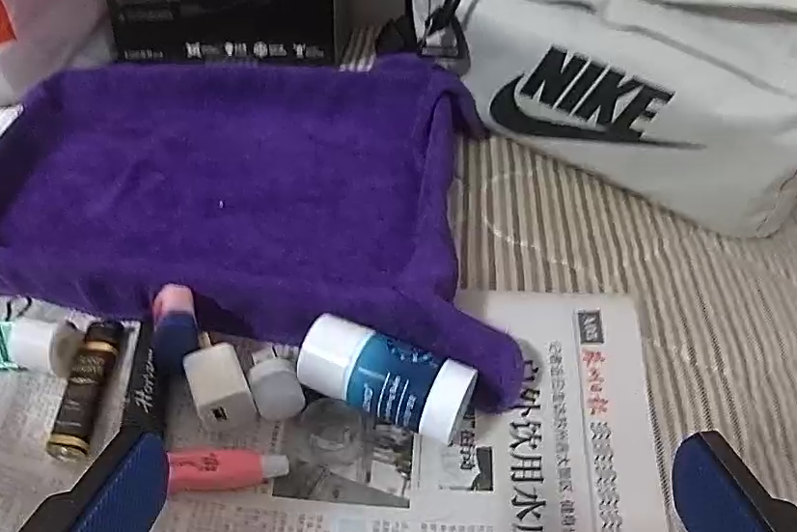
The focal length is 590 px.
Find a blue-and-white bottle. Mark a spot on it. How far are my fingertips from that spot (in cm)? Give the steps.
Where the fingertips would meet: pixel (430, 428), depth ≈ 12.9 cm
Blue-and-white bottle: pixel (396, 375), depth ≈ 24.7 cm
Ahead = object depth - fingertip depth = 24.7 - 12.9 = 11.8 cm
Right of the fingertips ≈ -1.3 cm
Down from the fingertips ≈ 1.0 cm
Distance = √(ahead² + right² + down²) = √(11.8² + (-1.3)² + 1.0²) = 11.9 cm
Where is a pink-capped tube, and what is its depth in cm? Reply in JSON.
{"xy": [174, 318], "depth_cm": 25.2}
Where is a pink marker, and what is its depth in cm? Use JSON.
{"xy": [221, 466], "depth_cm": 23.3}
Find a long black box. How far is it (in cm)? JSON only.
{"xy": [145, 382], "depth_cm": 25.9}
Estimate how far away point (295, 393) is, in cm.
25.9
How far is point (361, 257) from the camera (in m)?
0.33
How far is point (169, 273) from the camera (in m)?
0.27
